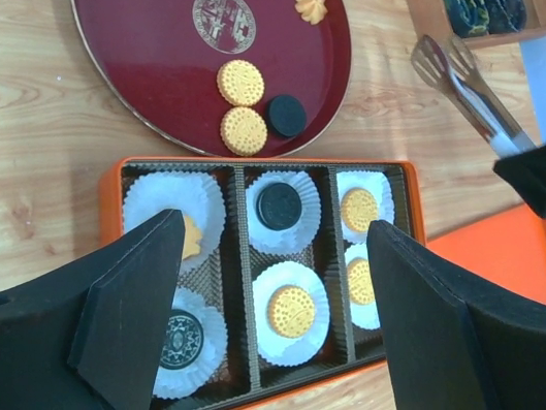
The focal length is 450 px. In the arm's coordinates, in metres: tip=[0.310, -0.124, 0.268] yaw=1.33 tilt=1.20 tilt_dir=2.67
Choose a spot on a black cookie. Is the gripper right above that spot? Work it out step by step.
Black cookie: pixel (278, 202)
Where the gripper would land: (114, 257)
Error right in the picture ≈ 0.145 m
Error up in the picture ≈ 0.059 m
Picture right, in the arm's axes = (cos(yaw), sin(yaw)) = (cos(1.33), sin(1.33)) = (0.238, 0.971)
Picture up, in the arm's axes = (-sin(yaw), cos(yaw)) = (-0.971, 0.238)
Move = error right · picture right + error up · picture up = 0.145 · (0.238, 0.971) + 0.059 · (-0.971, 0.238) = (-0.023, 0.155) m
Target = tip + move = (0.310, -0.124) + (-0.023, 0.155) = (0.287, 0.031) m
Length of the move = √((-0.023)² + 0.155²) = 0.157 m
Lined up (within 0.02 m)? 0.157 ≥ 0.02, so no
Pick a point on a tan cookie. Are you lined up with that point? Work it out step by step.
Tan cookie: pixel (241, 82)
Where the gripper would land: (114, 257)
Error right in the picture ≈ 0.097 m
Error up in the picture ≈ 0.174 m
Picture right, in the arm's axes = (cos(yaw), sin(yaw)) = (cos(1.33), sin(1.33)) = (0.238, 0.971)
Picture up, in the arm's axes = (-sin(yaw), cos(yaw)) = (-0.971, 0.238)
Move = error right · picture right + error up · picture up = 0.097 · (0.238, 0.971) + 0.174 · (-0.971, 0.238) = (-0.146, 0.136) m
Target = tip + move = (0.310, -0.124) + (-0.146, 0.136) = (0.164, 0.012) m
Length of the move = √((-0.146)² + 0.136²) = 0.200 m
Lined up (within 0.02 m)? 0.200 ≥ 0.02, so no
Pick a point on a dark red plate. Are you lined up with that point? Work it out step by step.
Dark red plate: pixel (207, 12)
Where the gripper would land: (114, 257)
Error right in the picture ≈ 0.062 m
Error up in the picture ≈ 0.244 m
Picture right, in the arm's axes = (cos(yaw), sin(yaw)) = (cos(1.33), sin(1.33)) = (0.238, 0.971)
Picture up, in the arm's axes = (-sin(yaw), cos(yaw)) = (-0.971, 0.238)
Move = error right · picture right + error up · picture up = 0.062 · (0.238, 0.971) + 0.244 · (-0.971, 0.238) = (-0.222, 0.118) m
Target = tip + move = (0.310, -0.124) + (-0.222, 0.118) = (0.088, -0.006) m
Length of the move = √((-0.222)² + 0.118²) = 0.251 m
Lined up (within 0.02 m)? 0.251 ≥ 0.02, so no
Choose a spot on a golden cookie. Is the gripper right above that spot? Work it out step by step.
Golden cookie: pixel (293, 306)
Where the gripper would land: (114, 257)
Error right in the picture ≈ 0.167 m
Error up in the picture ≈ -0.037 m
Picture right, in the arm's axes = (cos(yaw), sin(yaw)) = (cos(1.33), sin(1.33)) = (0.238, 0.971)
Picture up, in the arm's axes = (-sin(yaw), cos(yaw)) = (-0.971, 0.238)
Move = error right · picture right + error up · picture up = 0.167 · (0.238, 0.971) + (-0.037) · (-0.971, 0.238) = (0.076, 0.153) m
Target = tip + move = (0.310, -0.124) + (0.076, 0.153) = (0.386, 0.029) m
Length of the move = √(0.076² + 0.153²) = 0.171 m
Lined up (within 0.02 m)? 0.171 ≥ 0.02, so no
